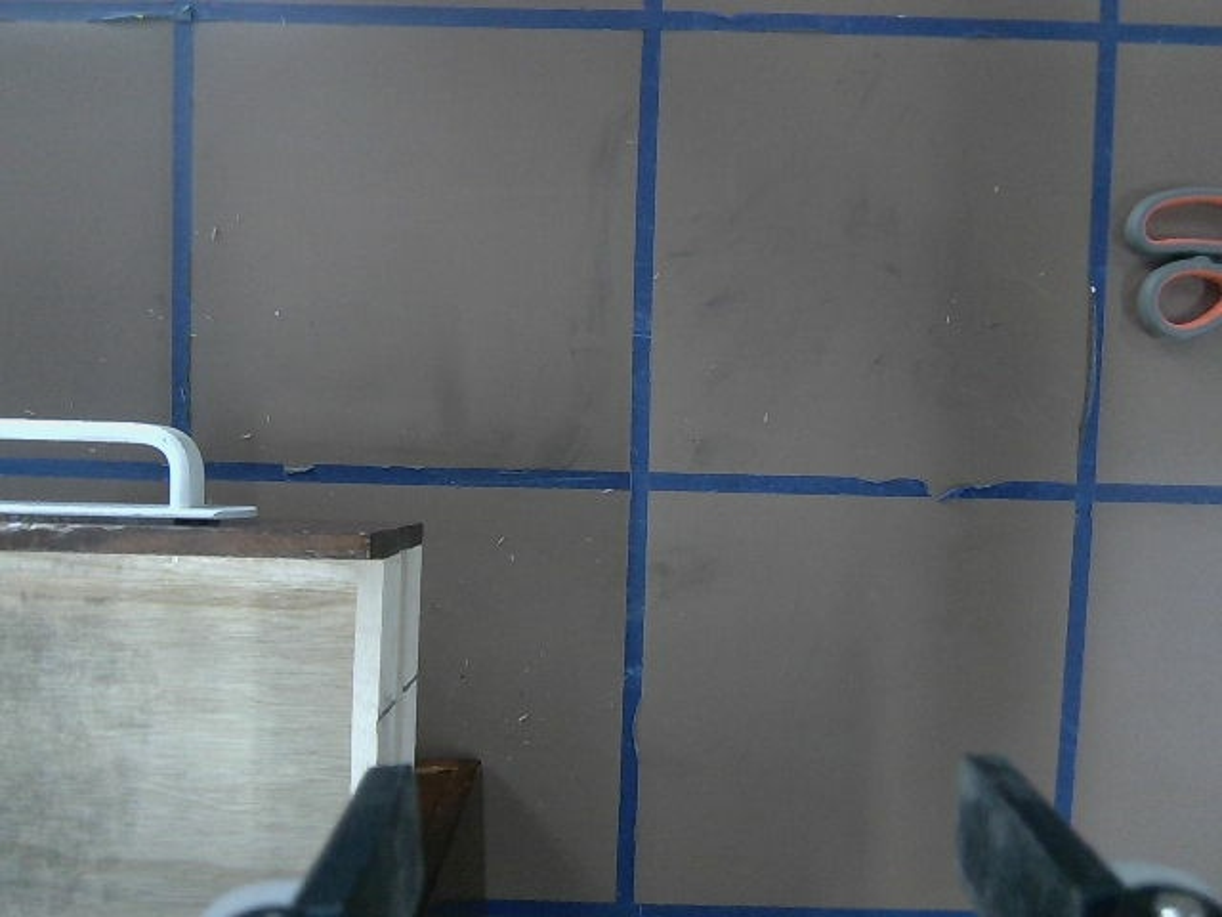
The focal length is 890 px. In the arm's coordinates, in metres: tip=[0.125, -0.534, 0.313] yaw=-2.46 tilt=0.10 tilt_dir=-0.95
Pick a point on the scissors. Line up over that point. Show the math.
Scissors: at (1177, 199)
Where the gripper would land: (640, 568)
Offset right in the picture ≈ 0.281 m
Offset up in the picture ≈ 0.184 m
Picture right, in the arm's axes = (cos(yaw), sin(yaw)) = (cos(-2.46), sin(-2.46)) = (-0.777, -0.630)
Picture up, in the arm's axes = (-sin(yaw), cos(yaw)) = (0.630, -0.777)
Move = offset right × picture right + offset up × picture up = 0.281 × (-0.777, -0.630) + 0.184 × (0.630, -0.777) = (-0.102, -0.320) m
Target = tip + move = (0.125, -0.534) + (-0.102, -0.320) = (0.023, -0.854) m
Length of the move = √((-0.102)² + (-0.320)²) = 0.336 m
Lined up already (within 0.02 m)? 0.336 ≥ 0.02, so no
